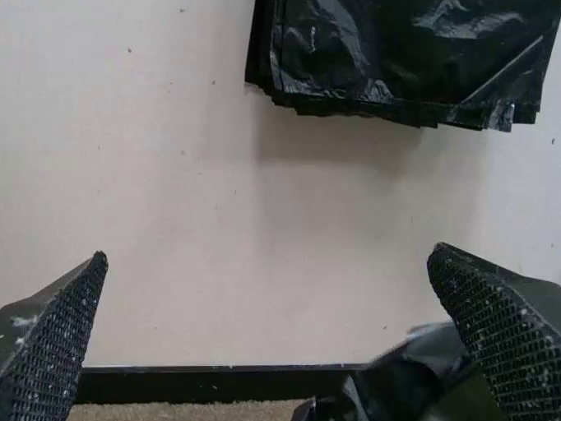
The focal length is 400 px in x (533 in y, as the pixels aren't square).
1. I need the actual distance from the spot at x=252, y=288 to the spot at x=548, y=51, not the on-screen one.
446 millimeters
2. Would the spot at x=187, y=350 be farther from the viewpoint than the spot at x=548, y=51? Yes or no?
Yes.
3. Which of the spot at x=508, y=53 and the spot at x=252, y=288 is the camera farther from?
The spot at x=252, y=288, by depth.
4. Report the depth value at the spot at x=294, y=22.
Depth: 434 millimeters.
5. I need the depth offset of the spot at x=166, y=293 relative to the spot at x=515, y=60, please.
by 91 millimeters
